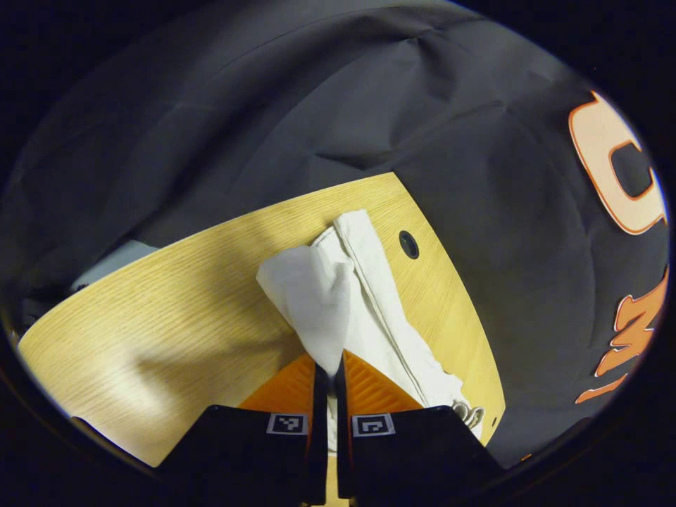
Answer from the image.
How far off is the spot at pixel 471,327 from the table at 177,310?
Options: 55cm | 200cm | 84cm | 130cm
55cm
Distance to the spot at pixel 388,291 exceeds distance to the table at 177,310 by how much?
Options: 12cm | 7cm
12cm
How far back from the lens is the spot at pixel 464,299?
Options: 30cm | 45cm | 13cm | 20cm
45cm
